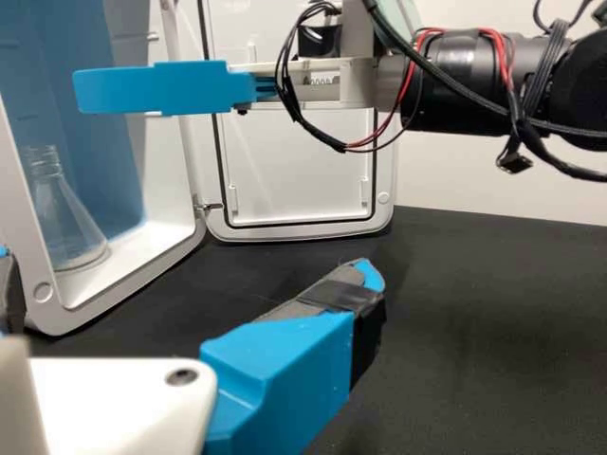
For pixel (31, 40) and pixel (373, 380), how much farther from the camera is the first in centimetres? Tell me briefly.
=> Subtracting the depth of pixel (373, 380) from that of pixel (31, 40) gives 20.7cm.
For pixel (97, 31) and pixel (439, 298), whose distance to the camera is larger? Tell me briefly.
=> Comparing pixel (439, 298) and pixel (97, 31), the more distant object is pixel (97, 31).
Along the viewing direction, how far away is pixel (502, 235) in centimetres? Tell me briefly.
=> Pixel (502, 235) sits 60.3cm from the camera.
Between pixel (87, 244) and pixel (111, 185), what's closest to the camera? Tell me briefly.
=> Of pixel (87, 244) and pixel (111, 185), the lower depth value goes to pixel (87, 244).
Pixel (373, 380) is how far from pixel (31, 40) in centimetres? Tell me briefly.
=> A straight line from pixel (31, 40) to pixel (373, 380) would be 58.6cm long.
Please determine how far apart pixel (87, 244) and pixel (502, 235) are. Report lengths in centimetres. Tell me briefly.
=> Straight-line distance, pixel (87, 244) to pixel (502, 235): 54.8cm.
